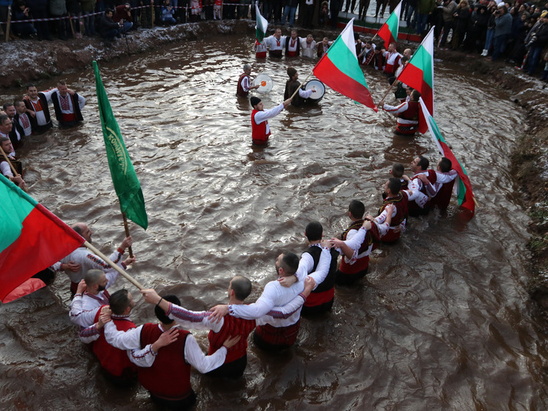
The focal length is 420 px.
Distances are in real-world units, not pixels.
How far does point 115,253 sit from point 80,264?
1.54ft

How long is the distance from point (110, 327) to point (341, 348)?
2.71 m

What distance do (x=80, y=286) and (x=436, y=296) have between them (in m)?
4.67

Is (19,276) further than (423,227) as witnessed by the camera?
No

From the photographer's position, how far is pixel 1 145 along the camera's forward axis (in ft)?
23.0

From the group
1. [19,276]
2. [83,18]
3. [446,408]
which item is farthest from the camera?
[83,18]

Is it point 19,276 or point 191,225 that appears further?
point 191,225

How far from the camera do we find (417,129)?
10775mm

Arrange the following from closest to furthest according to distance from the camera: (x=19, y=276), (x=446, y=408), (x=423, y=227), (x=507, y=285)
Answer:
(x=19, y=276), (x=446, y=408), (x=507, y=285), (x=423, y=227)

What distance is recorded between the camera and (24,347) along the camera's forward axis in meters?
4.68

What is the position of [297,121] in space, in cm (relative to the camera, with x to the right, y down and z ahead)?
(64, -229, 1135)

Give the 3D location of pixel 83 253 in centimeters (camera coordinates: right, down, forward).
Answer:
(-229, 58, 487)

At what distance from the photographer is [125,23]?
15890 millimetres

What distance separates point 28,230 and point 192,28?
17378mm

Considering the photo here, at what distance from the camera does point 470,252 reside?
6.94 metres

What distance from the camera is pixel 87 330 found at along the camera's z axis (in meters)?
4.10

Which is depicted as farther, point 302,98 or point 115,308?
point 302,98

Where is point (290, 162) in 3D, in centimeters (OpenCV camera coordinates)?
(36, -94, 917)

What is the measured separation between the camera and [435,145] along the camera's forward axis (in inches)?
414

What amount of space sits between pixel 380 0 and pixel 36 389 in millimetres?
20821

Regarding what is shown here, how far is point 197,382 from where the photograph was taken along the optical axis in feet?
14.5

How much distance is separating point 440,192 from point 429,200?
24cm

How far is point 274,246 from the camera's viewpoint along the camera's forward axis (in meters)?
6.74
